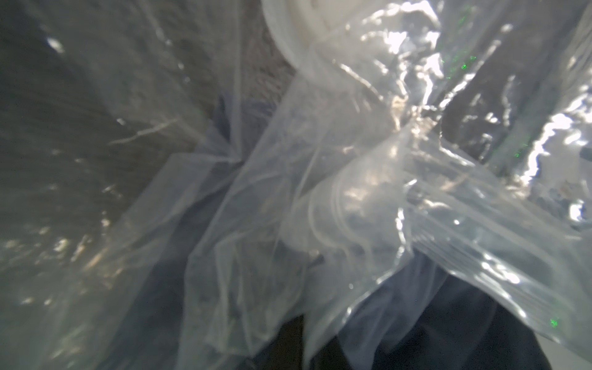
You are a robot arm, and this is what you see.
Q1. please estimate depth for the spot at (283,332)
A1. 2.6 inches

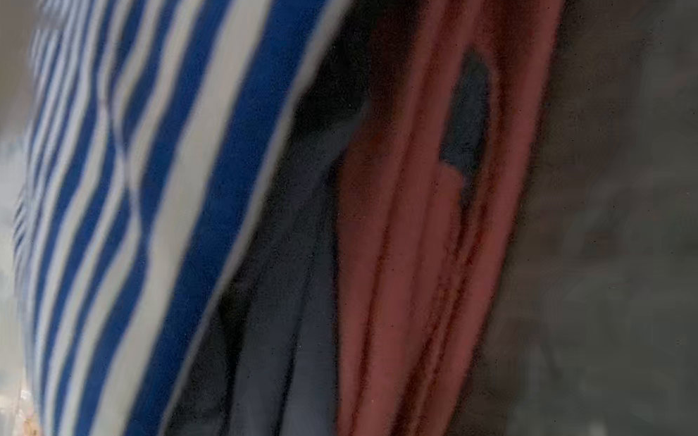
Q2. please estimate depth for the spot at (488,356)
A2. 3.0 inches

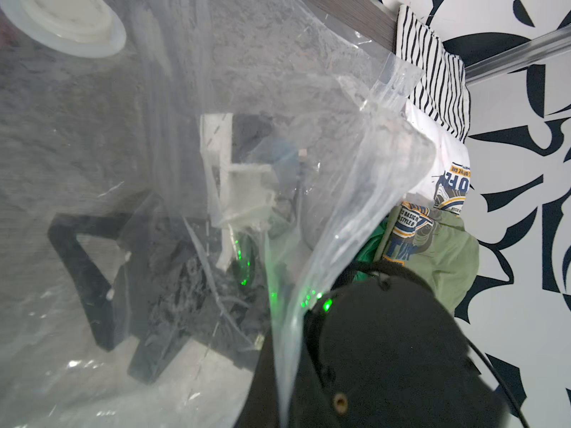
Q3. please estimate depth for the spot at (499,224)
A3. 23.0 inches

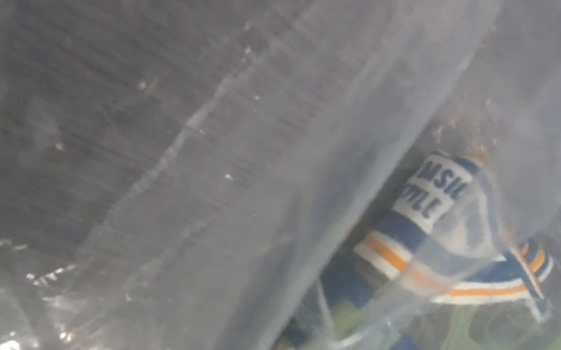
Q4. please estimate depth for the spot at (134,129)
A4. 4.3 inches

